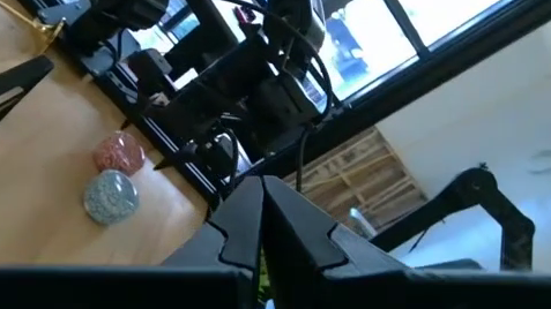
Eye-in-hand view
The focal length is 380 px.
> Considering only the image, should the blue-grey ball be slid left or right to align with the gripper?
Right.
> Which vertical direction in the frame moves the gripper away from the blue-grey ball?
Up.
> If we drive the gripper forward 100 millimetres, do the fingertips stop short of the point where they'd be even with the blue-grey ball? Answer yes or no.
Yes.
